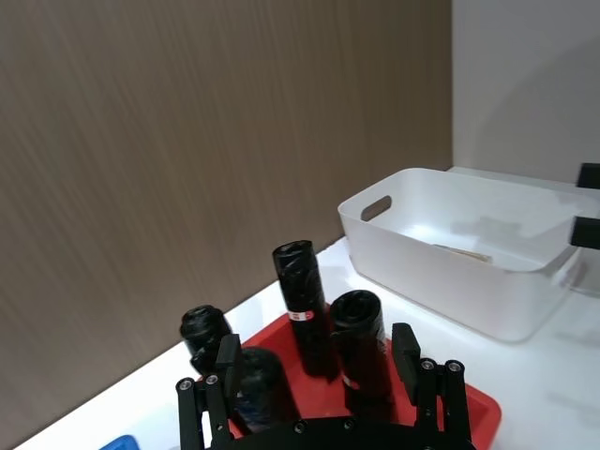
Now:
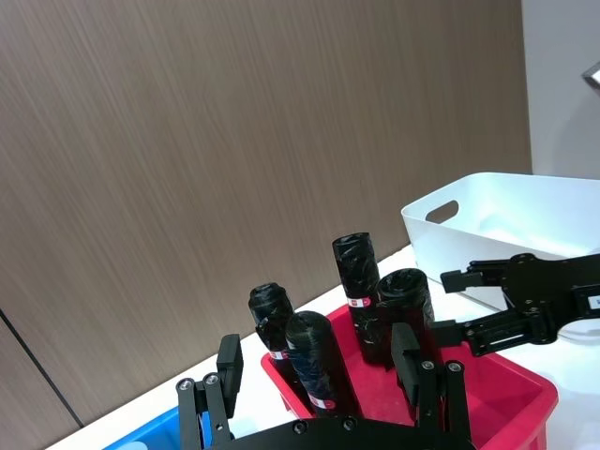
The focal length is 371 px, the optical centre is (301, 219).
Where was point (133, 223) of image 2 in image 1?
[25, 228]
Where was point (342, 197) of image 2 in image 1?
[277, 191]
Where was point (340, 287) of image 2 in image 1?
[275, 288]
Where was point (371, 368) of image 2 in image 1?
[313, 381]
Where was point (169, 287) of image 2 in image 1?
[76, 301]
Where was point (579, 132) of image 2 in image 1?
[497, 130]
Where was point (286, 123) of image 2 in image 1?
[216, 109]
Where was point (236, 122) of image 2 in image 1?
[157, 106]
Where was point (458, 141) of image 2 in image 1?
[392, 133]
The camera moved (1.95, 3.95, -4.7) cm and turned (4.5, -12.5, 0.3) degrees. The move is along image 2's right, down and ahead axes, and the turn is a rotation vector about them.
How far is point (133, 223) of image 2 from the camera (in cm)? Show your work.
Same point in image 1: (25, 228)
Lens distortion: small
Without the rotation = (25, 228) rotated by (-4.5, 12.5, -0.3) degrees = (134, 256)
Disparity in y = 256 - 223 = 33 px
Pixels from centre = 256 - 219 = 37 px
Depth = (focal length * move down - pixels from centre * move ahead) / disparity = (371 * 3.95 - 37 * (-4.7)) / 33 = (1465.45 - (-173.9)) / 33 = 1639.35 / 33 = 49.7 cm
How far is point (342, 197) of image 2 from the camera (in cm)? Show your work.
Same point in image 1: (277, 191)
Lens distortion: small
Without the rotation = (277, 191) rotated by (-4.5, 12.5, -0.3) degrees = (358, 220)
Disparity in y = 220 - 197 = 23 px
Pixels from centre = 220 - 219 = 1 px
Depth = (focal length * move down - pixels from centre * move ahead) / disparity = (371 * 3.95 - 1 * (-4.7)) / 23 = (1465.45 - (-4.7)) / 23 = 1470.15 / 23 = 63.9 cm
